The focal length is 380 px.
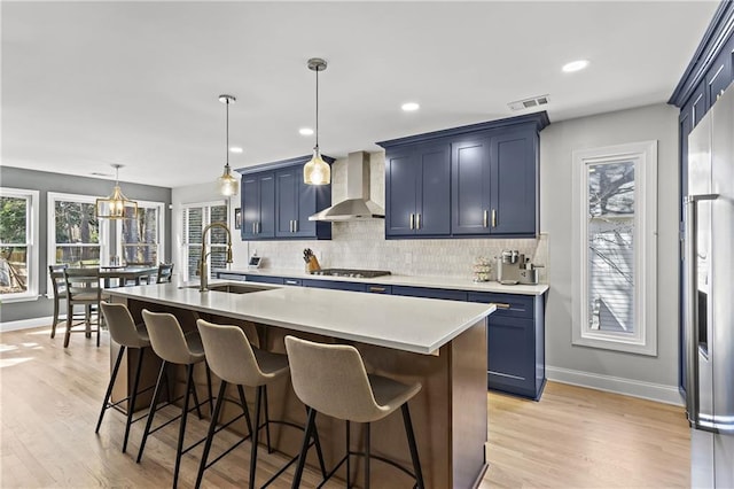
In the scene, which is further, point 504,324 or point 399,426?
point 504,324

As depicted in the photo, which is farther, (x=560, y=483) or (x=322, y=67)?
(x=322, y=67)

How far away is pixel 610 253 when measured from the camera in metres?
3.44

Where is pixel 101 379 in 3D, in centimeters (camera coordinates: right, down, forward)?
(-258, 131, 368)

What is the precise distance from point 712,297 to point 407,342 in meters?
1.06

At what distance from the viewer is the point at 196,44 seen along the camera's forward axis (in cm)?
223

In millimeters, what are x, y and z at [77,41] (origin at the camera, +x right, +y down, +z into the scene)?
(-1687, -1179, 2205)

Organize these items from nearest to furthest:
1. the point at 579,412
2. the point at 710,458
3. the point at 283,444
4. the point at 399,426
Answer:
the point at 710,458 < the point at 399,426 < the point at 283,444 < the point at 579,412

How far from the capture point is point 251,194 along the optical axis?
19.6 ft

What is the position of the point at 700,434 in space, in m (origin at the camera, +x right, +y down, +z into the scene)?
(1.23, 0.70, 1.40)

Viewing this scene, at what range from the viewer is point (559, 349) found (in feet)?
11.9

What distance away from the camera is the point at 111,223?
6.82 meters

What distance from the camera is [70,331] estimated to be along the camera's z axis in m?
4.84

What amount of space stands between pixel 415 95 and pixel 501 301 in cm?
188

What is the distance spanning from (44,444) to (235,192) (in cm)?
215

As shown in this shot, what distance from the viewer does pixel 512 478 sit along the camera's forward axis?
2129 millimetres

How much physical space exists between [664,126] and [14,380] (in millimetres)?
6343

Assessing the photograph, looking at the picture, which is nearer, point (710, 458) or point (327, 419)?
point (710, 458)

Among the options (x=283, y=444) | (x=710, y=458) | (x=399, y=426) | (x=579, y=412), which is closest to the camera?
(x=710, y=458)

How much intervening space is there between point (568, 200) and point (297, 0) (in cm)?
294

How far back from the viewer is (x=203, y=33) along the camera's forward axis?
6.97ft

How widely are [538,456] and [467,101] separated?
8.62 feet

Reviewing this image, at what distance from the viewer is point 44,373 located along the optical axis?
384 centimetres
